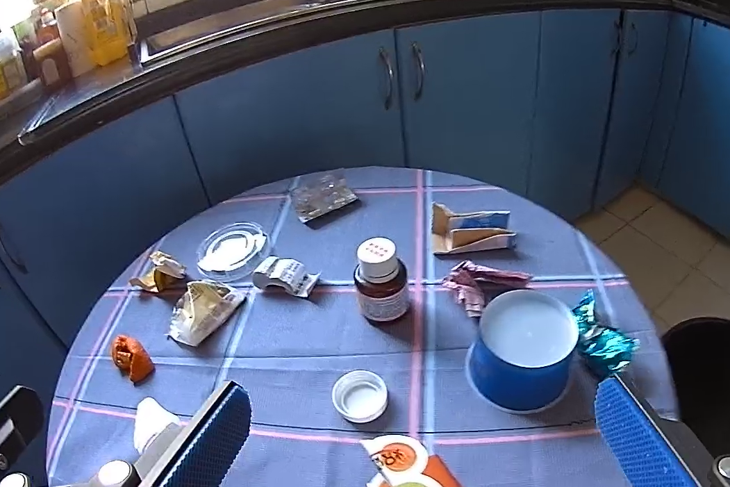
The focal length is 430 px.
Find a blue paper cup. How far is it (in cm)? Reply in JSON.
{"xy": [520, 356], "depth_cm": 27.2}
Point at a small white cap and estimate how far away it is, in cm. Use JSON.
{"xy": [378, 258], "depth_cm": 32.2}
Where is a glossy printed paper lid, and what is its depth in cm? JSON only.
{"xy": [235, 249], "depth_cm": 43.2}
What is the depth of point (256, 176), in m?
0.647
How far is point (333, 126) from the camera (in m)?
0.683
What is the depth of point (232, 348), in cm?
34.7
